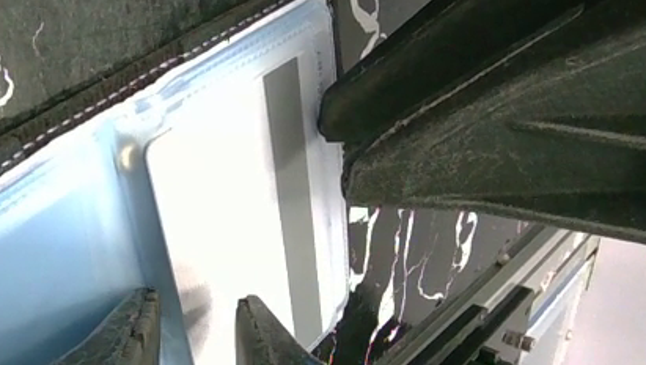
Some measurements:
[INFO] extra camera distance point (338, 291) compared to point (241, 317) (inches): 2.9
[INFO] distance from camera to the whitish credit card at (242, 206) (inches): 6.2
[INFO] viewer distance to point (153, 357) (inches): 5.0
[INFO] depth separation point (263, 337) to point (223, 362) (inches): 2.1
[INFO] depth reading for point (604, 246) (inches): 24.8
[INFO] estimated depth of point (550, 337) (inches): 23.3
